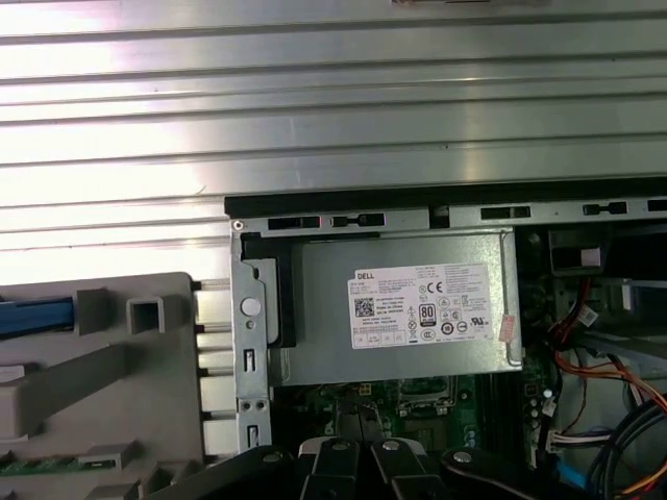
Q1. Depth reading at the power-supply box at (417, 306) in mm?
A1. Around 223 millimeters

Q2. How much deeper does the point at (364, 278) sit in the image than the point at (243, 468) in mm?
A2. Around 123 millimeters

Q3. For this image, determine the depth of the point at (373, 342). Use mm.
A3. Around 222 millimeters

Q4. Tell me how far into the scene the point at (299, 339) sits, measured from the camera. Use mm.
A4. Around 221 millimeters

Q5. Work out how far the point at (91, 95) is from the camera's viewpoint. Use mm.
A5. Around 380 millimeters

Q6. Using depth, how far is the power-supply box at (417, 306) from the point at (373, 342) in mm?
A6. Around 30 millimeters

